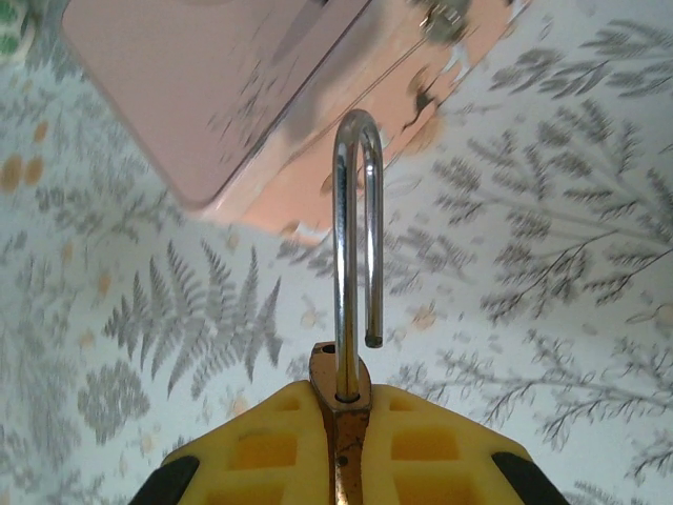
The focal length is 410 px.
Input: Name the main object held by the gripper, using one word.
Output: Padlock
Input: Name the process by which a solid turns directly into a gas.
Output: Sublimation
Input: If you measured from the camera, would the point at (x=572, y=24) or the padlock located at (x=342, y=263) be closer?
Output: the padlock located at (x=342, y=263)
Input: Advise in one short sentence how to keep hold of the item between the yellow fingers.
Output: Grip its flat body firmly from both sides and leave the curved metal bar free.
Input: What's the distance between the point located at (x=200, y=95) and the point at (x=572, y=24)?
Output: roughly 0.170 meters
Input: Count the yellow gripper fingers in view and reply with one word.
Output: Two
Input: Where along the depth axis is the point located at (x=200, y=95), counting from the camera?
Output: roughly 0.166 meters
